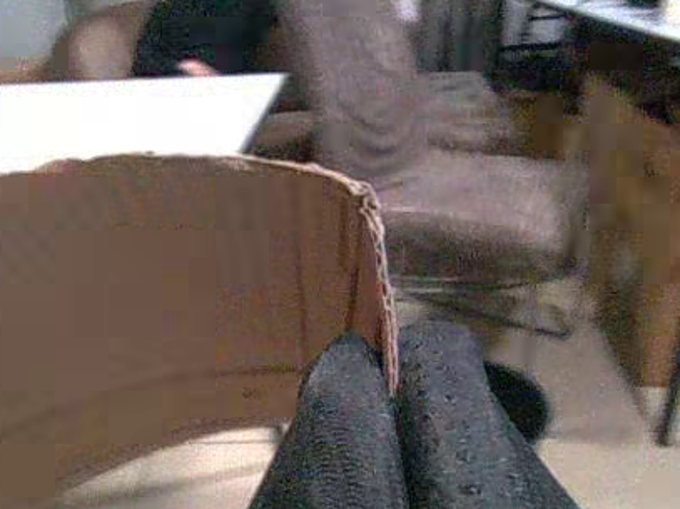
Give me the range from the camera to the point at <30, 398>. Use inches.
7.5
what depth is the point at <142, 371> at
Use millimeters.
193
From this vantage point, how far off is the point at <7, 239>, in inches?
7.0
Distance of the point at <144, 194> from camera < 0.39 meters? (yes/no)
Yes
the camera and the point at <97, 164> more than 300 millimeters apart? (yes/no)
No
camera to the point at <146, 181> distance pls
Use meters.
0.170
